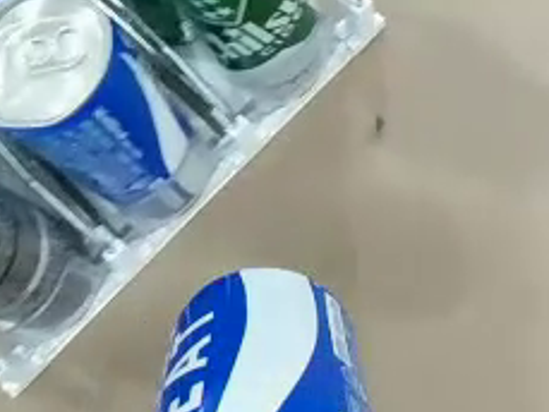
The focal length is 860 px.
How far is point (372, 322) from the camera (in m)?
0.376
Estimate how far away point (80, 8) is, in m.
0.268
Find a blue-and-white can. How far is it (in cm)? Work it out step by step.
Position in the image: (56, 80)
Edges: (40, 154), (135, 59)
Span in pixels = √((135 − 40)² + (154 − 59)²) = 134 px
Actual span ≈ 4.5 cm
Depth = focal length × actual span ÷ span in pixels = 860 × 4.5 ÷ 134 = 28.9 cm
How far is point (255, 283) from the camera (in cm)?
19.7
